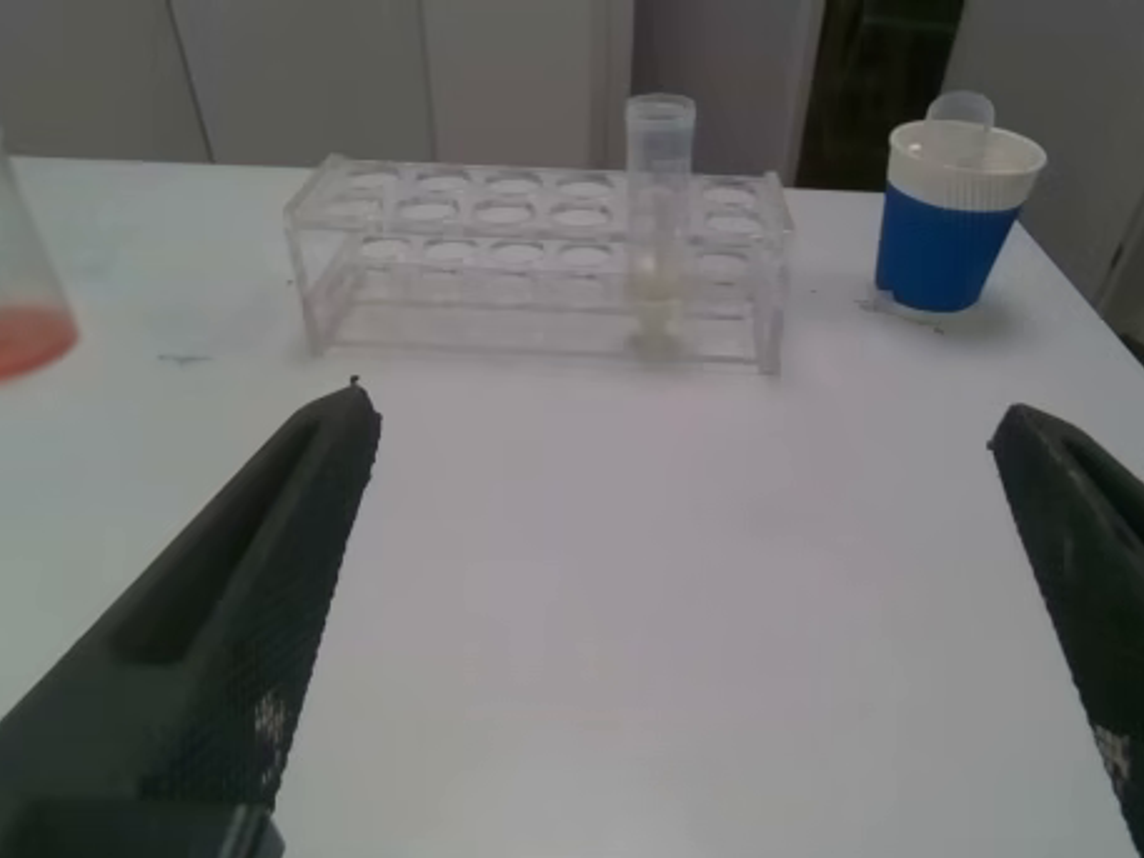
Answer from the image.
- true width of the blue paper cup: 62 millimeters
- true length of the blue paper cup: 97 millimeters
